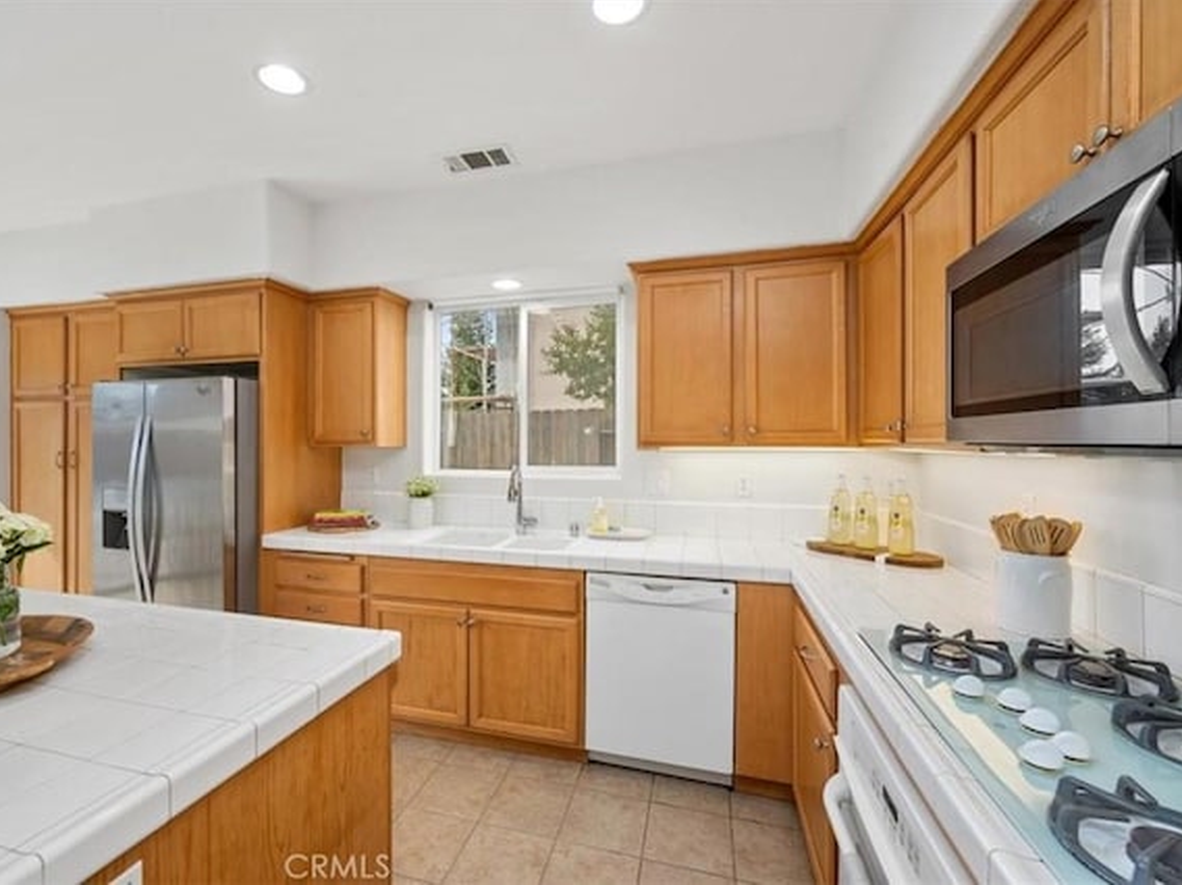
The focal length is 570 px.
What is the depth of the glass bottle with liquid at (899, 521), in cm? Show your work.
Edges: (901, 479), (901, 554)
Physical span ≈ 28.5 cm
Apparent span = 554 − 479 = 75 px
Depth = focal length × physical span ÷ apparent span = 570 × 28.5 ÷ 75 = 216.6 cm
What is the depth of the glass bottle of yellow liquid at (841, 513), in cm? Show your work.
Edges: (841, 475), (838, 544)
Physical span ≈ 29.4 cm
Apparent span = √((841 − 838)² + (544 − 475)²) = 69 px
Depth = focal length × physical span ÷ apparent span = 570 × 29.4 ÷ 69 = 242.9 cm
